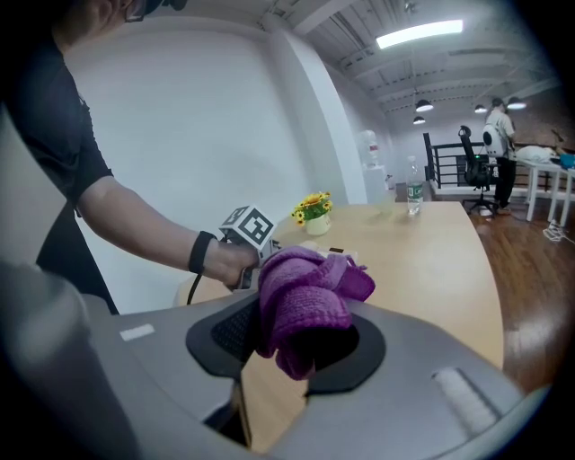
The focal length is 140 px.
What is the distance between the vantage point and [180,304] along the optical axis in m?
0.413

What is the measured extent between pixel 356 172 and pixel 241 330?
155.0 cm

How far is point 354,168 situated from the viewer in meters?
1.249

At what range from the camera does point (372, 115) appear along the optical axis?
9.685 feet

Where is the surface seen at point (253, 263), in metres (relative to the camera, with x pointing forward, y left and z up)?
(0.231, 0.061, -0.065)

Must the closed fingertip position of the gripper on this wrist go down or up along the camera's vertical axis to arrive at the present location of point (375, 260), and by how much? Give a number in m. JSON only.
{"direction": "down", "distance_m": 0.044}

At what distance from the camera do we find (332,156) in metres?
1.044

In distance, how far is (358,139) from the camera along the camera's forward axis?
4.657ft

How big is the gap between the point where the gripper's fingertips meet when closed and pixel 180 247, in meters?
0.178

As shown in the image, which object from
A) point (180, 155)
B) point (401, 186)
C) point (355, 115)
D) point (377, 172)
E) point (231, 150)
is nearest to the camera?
point (180, 155)

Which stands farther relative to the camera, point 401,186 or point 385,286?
point 401,186

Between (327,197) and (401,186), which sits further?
(401,186)

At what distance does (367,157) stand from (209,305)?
1.956 m

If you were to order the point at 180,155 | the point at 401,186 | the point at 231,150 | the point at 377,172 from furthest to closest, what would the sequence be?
the point at 401,186 > the point at 377,172 > the point at 231,150 > the point at 180,155

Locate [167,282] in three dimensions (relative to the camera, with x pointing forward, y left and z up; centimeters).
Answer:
(52.4, 61.3, -28.3)

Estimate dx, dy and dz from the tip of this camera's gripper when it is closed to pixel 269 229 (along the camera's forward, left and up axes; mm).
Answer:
(142, 29, 48)

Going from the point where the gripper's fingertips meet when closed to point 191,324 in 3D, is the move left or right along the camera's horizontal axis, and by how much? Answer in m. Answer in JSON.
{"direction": "left", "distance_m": 0.038}

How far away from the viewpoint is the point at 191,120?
21.70 inches

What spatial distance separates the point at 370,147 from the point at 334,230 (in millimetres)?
1491

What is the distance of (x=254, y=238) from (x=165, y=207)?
2.085 feet

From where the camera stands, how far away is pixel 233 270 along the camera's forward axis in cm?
21.8

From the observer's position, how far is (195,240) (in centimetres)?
19.2

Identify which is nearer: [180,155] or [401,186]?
[180,155]

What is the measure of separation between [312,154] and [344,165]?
30.7 cm

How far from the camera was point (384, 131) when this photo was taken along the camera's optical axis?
3.443 metres

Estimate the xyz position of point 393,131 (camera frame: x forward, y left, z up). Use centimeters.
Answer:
(349.3, -368.5, 336.2)

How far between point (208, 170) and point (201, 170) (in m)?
0.039
